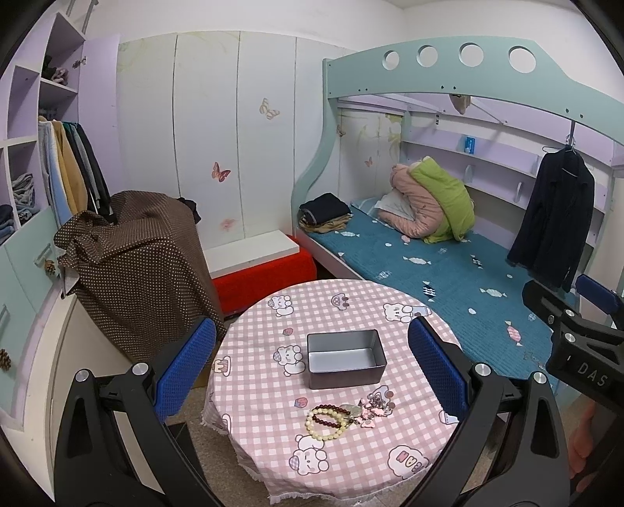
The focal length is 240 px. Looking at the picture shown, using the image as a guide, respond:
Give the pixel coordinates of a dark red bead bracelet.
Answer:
(335, 424)

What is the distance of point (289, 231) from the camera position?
180.9 cm

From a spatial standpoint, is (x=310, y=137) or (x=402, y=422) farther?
(x=310, y=137)

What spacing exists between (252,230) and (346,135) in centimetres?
101.1

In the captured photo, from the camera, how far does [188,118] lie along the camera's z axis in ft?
3.608

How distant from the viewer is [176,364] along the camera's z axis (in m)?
0.072

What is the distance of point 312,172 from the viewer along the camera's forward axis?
5.482 ft

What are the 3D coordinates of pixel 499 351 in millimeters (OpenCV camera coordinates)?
(755, 408, 686)

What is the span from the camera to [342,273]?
137.0cm

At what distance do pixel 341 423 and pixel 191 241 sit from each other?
2.838 feet

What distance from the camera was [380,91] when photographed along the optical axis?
104.7 cm

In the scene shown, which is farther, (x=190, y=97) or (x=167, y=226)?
(x=190, y=97)

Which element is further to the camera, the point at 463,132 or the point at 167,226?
the point at 463,132

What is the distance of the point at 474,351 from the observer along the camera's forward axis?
0.716 metres

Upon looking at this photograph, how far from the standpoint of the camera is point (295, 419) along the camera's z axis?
1.142 ft

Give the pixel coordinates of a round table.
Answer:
(390, 449)

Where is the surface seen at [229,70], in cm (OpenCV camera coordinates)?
(-50.2, -108.3, 107.3)

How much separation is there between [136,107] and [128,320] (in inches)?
44.41

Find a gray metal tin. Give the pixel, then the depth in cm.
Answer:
(346, 359), 46.6 cm

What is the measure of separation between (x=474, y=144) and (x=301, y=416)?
2.000 metres
